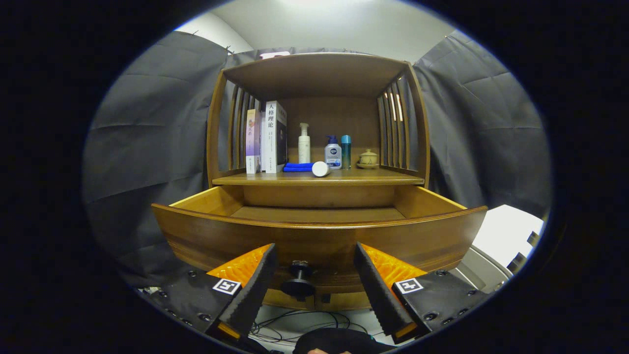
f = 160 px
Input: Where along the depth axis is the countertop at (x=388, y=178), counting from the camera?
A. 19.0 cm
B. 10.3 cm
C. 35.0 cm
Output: C
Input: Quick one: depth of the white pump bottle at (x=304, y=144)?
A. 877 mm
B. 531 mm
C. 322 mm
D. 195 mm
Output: B
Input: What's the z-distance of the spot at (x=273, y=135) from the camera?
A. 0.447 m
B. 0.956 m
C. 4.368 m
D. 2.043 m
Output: A
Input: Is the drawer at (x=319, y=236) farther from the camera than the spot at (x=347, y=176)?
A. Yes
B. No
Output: B
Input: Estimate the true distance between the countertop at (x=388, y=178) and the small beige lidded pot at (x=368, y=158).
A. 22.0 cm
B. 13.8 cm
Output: A
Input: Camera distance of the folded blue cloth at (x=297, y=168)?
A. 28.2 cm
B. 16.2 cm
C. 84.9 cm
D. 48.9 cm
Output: D
